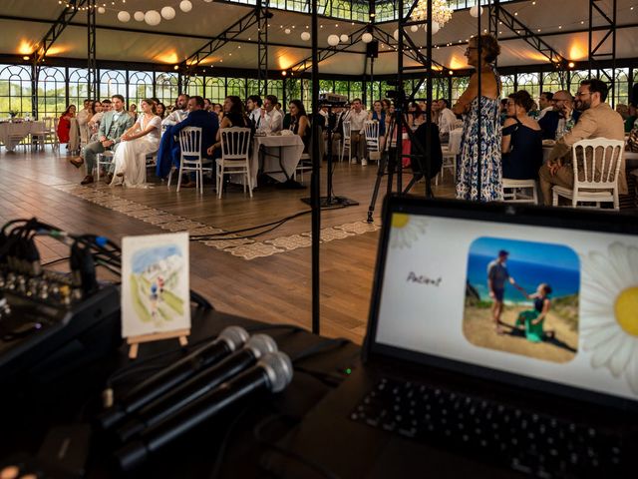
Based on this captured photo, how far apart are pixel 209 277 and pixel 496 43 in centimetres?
273

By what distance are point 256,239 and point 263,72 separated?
50.5 feet

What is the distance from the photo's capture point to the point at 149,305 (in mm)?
880

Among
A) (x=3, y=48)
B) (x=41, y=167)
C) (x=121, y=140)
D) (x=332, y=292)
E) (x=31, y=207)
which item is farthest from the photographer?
(x=3, y=48)

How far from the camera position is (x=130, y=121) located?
8648 mm

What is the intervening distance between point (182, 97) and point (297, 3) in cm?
1012

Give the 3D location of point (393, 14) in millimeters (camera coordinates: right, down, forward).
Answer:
(2433, -7366, 19734)

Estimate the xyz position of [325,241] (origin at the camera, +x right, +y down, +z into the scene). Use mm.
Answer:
(49, 19, 4586)

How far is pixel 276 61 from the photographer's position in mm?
19969

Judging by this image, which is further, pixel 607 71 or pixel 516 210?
pixel 607 71

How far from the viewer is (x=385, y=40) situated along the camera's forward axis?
18.8 m

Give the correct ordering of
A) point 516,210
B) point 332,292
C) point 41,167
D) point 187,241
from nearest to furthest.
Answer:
point 516,210 < point 187,241 < point 332,292 < point 41,167

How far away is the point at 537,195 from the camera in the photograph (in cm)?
541

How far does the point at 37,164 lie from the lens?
36.8ft

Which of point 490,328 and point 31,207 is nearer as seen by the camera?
point 490,328

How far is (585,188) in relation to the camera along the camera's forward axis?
4773 millimetres

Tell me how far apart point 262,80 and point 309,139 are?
1170cm

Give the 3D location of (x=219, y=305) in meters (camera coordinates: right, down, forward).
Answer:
(-0.50, 0.33, 3.01)

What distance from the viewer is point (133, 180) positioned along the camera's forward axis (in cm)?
814

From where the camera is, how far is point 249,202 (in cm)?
675

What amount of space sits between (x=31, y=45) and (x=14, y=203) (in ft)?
36.8

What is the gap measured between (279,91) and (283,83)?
1.44 feet
